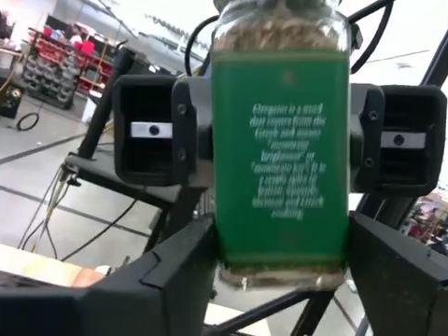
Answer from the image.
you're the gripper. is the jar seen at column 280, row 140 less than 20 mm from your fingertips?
nope

